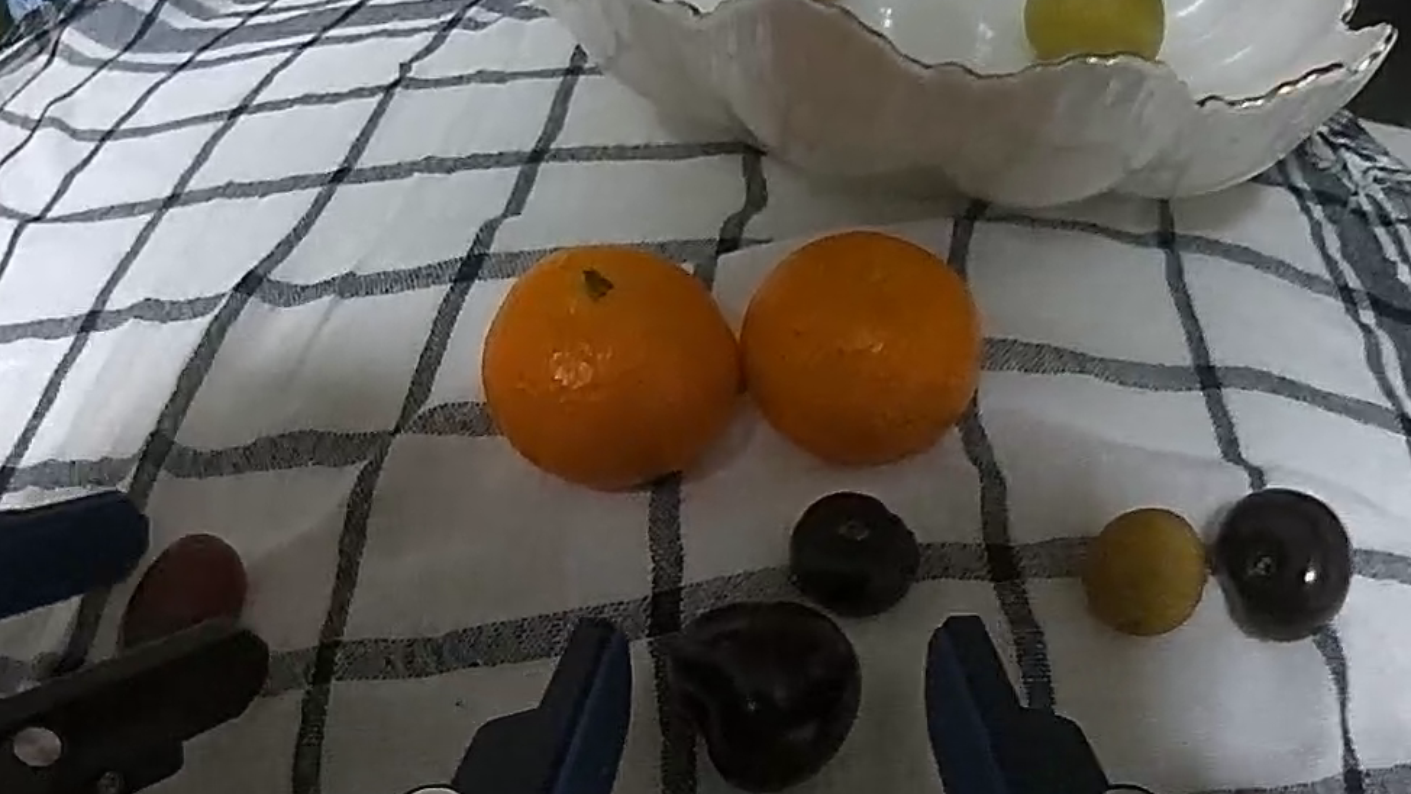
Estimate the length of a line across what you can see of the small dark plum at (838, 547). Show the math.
Real size ≈ 2.3 cm
Opposite edges: (794, 525), (913, 585)
Size in pixels = √((913 − 794)² + (585 − 525)²) = 133 px
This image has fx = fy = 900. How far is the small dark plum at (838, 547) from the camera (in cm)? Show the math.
Distance from the camera = focal length × real size / size in pixels = 900 × 2.3 / 133 = 15.6 cm
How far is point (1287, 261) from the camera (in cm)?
23.3
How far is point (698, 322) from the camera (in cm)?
15.7
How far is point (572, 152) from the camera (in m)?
0.247
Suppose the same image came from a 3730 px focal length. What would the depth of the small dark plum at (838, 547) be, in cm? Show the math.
Distance from the camera = focal length × real size / size in pixels = 3730 × 2.3 / 133 = 64.5 cm
